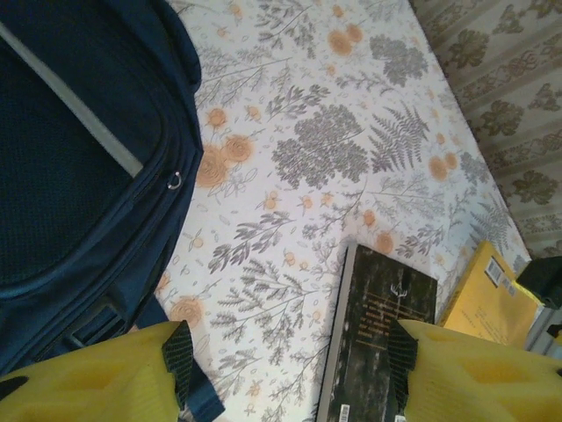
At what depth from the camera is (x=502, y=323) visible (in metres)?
0.497

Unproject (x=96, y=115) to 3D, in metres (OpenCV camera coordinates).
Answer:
(-0.111, -0.057, 0.201)

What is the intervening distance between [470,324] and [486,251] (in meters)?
0.125

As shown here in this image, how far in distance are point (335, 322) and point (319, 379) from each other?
2.37 inches

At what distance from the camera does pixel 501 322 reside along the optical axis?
19.52 inches

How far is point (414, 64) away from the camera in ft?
1.834

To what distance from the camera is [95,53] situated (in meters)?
0.216

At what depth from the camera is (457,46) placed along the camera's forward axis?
0.630 m

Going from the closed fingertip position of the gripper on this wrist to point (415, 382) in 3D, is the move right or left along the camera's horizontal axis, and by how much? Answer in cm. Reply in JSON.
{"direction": "right", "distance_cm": 2.8}

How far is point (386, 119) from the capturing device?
0.494m

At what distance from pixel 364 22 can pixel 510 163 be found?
38.1 cm

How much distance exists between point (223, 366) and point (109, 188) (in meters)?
0.194

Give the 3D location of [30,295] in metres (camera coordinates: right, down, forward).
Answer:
(-0.132, 0.044, 0.176)

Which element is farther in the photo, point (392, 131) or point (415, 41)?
point (415, 41)

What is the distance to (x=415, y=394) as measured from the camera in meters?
0.077

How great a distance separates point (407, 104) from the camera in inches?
20.67

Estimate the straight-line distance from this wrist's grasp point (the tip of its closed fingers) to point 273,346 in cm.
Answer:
26.1

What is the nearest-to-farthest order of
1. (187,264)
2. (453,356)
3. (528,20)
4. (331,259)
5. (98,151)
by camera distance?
1. (453,356)
2. (98,151)
3. (187,264)
4. (331,259)
5. (528,20)

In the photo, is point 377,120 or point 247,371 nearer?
point 247,371

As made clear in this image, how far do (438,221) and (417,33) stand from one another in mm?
332

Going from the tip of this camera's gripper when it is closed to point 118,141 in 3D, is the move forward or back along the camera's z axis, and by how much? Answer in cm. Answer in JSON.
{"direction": "forward", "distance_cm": 11.0}

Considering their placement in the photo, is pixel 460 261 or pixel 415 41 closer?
pixel 460 261

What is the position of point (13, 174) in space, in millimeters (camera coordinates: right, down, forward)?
(-140, -19, 175)

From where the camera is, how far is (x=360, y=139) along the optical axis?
458 mm

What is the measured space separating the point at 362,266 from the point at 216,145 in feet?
0.686

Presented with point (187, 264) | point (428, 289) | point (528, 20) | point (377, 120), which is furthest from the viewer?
point (528, 20)

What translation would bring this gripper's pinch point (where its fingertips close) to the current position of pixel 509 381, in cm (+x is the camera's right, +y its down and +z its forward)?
(4.2, -0.1, -2.8)
